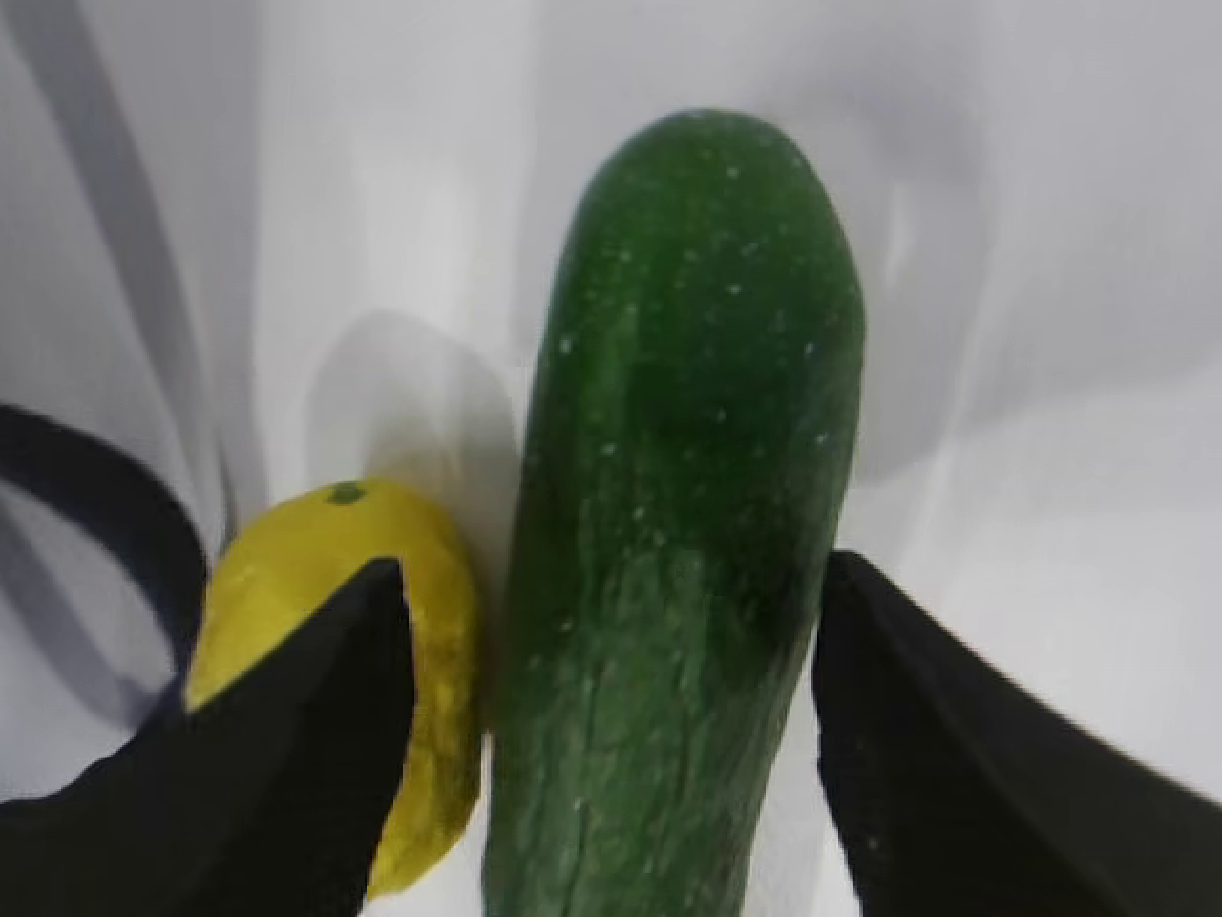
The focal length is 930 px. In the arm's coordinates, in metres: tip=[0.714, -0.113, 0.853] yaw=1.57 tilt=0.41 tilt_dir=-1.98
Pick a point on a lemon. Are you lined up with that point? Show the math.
Lemon: pixel (436, 660)
Spot straight below the gripper: (709, 491)
Gap right in the image ≈ -0.044 m
Gap up in the image ≈ -0.030 m
Image right, in the arm's axes = (cos(yaw), sin(yaw)) = (cos(1.57), sin(1.57)) = (0.001, 1.000)
Image up, in the arm's axes = (-sin(yaw), cos(yaw)) = (-1.000, 0.001)
Move = gap right * image right + gap up * image up = -0.044 * (0.001, 1.000) + (-0.030) * (-1.000, 0.001) = (0.030, -0.044) m
Target = tip + move = (0.714, -0.113) + (0.030, -0.044) = (0.744, -0.157) m
Distance to move = sqrt(0.030^2 + (-0.044)^2) = 0.053 m
Lined up (within 0.02 m)? 0.053 >= 0.02, so no
